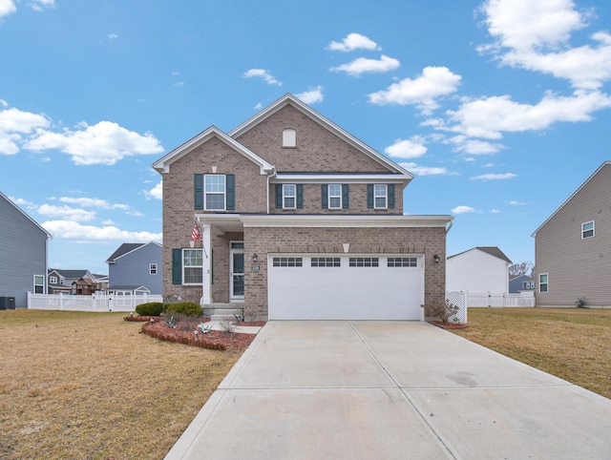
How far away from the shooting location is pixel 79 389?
5.83 meters

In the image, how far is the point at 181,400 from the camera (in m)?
5.41

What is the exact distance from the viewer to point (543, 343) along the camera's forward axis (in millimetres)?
9734

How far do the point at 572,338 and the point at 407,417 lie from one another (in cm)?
808

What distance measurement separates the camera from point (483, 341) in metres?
10.1

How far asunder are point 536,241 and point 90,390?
30955mm

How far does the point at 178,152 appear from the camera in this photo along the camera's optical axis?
52.7ft

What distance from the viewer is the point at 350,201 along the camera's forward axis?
61.4 feet

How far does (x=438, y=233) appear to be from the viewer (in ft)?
43.7

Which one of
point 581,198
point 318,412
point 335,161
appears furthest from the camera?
point 581,198

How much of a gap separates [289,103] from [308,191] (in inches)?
185

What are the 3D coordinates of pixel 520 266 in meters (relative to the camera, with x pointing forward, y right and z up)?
(76.56, 42.77, -7.30)

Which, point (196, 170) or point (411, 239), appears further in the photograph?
point (196, 170)

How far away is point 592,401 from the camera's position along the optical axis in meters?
5.54

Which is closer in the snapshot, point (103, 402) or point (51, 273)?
point (103, 402)

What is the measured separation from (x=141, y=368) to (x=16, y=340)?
18.4ft

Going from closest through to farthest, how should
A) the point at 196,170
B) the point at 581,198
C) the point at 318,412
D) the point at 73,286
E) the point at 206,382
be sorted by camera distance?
the point at 318,412, the point at 206,382, the point at 196,170, the point at 581,198, the point at 73,286

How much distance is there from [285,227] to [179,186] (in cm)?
588

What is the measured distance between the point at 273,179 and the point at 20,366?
12844 millimetres

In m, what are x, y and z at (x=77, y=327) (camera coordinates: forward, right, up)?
(12.35, -7.30, -3.14)

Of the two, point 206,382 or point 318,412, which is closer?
point 318,412

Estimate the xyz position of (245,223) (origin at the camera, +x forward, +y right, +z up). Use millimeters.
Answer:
(13281, -2056, 214)

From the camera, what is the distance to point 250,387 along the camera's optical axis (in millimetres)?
6016
